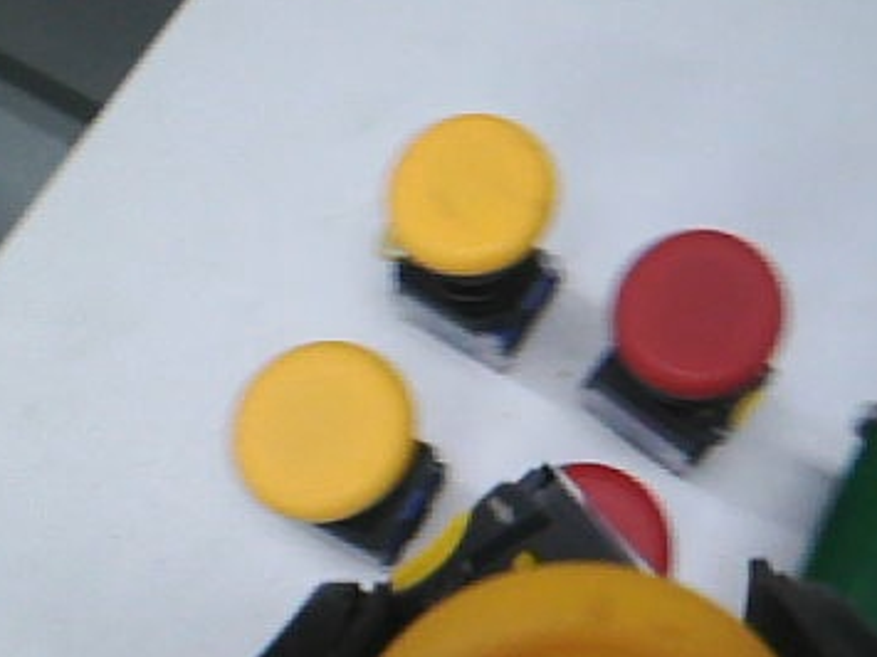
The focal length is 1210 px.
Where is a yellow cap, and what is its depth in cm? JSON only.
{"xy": [475, 179], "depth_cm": 26.5}
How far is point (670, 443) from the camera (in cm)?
30.0
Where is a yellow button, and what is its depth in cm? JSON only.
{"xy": [322, 440], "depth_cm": 24.7}
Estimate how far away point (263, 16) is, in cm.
36.3
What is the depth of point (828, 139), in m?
0.354
